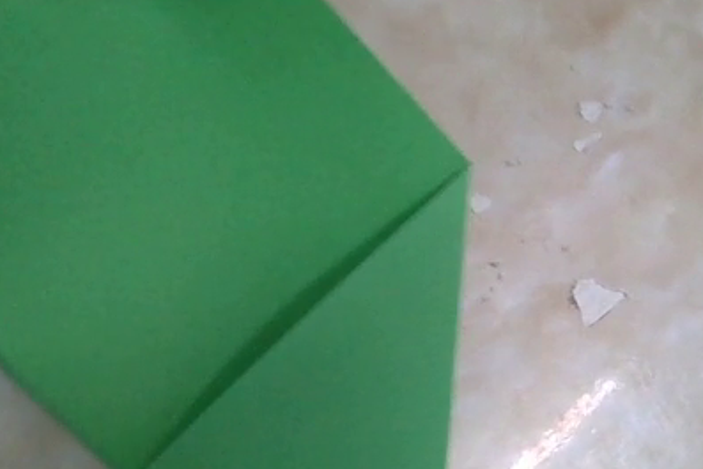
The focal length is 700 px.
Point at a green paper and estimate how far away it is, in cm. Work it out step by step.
Location: (142, 177)
Opposite edges: (62, 419), (401, 90)
Size in pixels = √((401 - 62)² + (419 - 90)²) = 472 px
Real size ≈ 9.4 cm
Depth = focal length × real size / size in pixels = 700 × 9.4 / 472 = 13.9 cm
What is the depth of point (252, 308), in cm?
14.1
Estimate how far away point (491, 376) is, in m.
0.186
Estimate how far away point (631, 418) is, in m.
0.192
